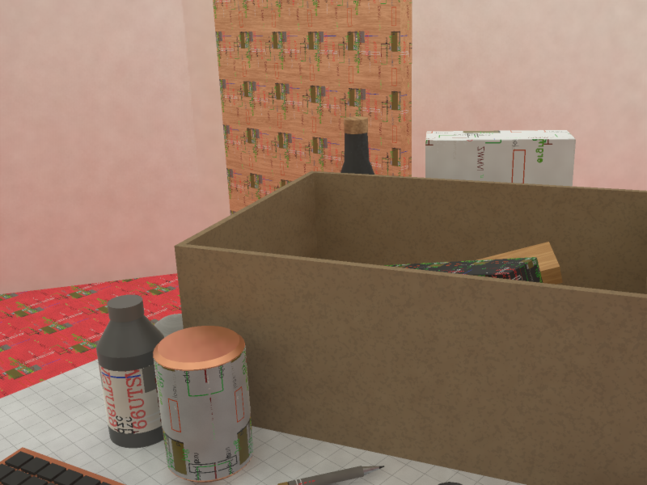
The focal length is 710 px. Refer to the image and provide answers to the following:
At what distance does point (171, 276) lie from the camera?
3242 millimetres

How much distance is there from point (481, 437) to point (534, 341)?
9.7 centimetres

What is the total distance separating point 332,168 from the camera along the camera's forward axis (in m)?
2.40

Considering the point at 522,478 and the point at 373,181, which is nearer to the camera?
the point at 522,478

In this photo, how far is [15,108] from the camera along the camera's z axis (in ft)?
9.50

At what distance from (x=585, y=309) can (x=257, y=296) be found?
0.868 feet

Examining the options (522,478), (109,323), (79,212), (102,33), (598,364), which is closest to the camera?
(598,364)

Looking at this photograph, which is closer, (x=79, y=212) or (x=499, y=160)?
(x=499, y=160)

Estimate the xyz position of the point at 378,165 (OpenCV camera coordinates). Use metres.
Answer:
(0.176, -0.246, 2.257)

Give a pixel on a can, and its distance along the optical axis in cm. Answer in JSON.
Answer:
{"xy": [204, 402], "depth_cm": 55.3}

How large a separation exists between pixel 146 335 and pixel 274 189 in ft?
6.71

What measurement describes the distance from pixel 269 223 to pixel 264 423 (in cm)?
22.8

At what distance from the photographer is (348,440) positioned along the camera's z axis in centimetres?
61.9

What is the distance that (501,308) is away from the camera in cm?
52.6

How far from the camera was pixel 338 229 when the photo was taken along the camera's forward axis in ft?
2.92

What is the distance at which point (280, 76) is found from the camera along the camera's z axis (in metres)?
2.46

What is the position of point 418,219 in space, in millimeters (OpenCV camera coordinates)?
(113, -27, 844)

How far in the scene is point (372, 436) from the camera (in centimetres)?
60.7
